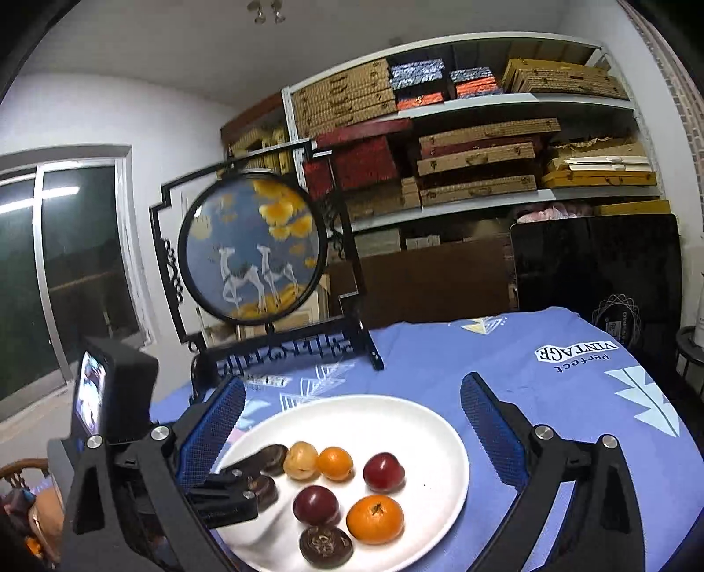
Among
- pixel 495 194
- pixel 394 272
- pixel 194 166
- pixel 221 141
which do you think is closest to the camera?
pixel 495 194

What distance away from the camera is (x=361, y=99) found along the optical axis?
103.9 centimetres

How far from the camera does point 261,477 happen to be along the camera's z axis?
0.727 feet

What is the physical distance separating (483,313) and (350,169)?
854mm

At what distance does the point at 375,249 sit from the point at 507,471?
124.6 centimetres

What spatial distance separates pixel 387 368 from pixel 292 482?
10.94 inches

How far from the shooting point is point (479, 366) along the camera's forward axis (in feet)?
1.274

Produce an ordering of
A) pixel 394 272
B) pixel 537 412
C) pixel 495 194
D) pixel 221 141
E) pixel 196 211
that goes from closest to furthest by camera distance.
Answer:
pixel 537 412 < pixel 196 211 < pixel 495 194 < pixel 394 272 < pixel 221 141

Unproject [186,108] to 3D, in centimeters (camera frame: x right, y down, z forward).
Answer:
(-112.2, -128.2, 121.2)

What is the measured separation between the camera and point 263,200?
1.558ft

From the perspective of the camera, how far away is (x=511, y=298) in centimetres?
100.7

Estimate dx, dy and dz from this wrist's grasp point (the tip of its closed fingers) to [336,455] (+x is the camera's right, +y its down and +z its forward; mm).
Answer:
(-18, 116, 104)

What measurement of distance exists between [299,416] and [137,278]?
1330mm

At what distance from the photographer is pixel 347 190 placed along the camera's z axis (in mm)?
1185

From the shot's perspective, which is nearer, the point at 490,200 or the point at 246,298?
the point at 246,298

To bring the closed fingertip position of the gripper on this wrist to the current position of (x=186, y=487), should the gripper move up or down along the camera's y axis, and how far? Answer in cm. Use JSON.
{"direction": "down", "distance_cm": 1.8}

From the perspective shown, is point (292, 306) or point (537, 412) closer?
point (537, 412)

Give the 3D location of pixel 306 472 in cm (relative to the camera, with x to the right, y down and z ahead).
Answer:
(-4.8, 17.2, 22.8)

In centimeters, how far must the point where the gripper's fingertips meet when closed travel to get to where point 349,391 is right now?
31.7

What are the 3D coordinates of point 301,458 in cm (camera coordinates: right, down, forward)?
(-5.3, 16.0, 23.6)

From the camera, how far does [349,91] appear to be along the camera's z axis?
41.21 inches

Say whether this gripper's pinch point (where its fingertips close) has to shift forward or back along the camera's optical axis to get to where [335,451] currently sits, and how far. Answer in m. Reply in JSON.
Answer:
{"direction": "forward", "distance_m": 0.109}

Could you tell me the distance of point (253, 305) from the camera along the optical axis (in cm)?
50.4

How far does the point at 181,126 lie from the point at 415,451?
198.0cm

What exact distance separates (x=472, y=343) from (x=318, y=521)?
41.4cm

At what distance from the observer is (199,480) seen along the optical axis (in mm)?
63

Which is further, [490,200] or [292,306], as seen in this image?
[490,200]
